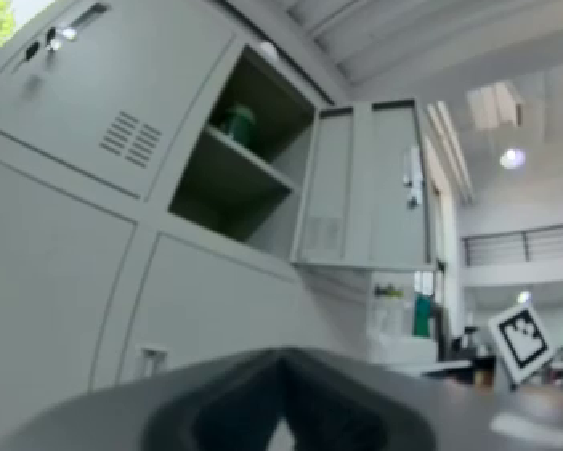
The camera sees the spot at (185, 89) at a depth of 13.8 inches.
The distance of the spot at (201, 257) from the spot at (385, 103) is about 21.3 inches.
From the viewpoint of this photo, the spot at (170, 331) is 11.2 inches away.
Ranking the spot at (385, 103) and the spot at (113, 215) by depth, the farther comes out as the spot at (385, 103).
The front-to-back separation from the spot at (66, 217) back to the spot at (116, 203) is 1.7 inches.
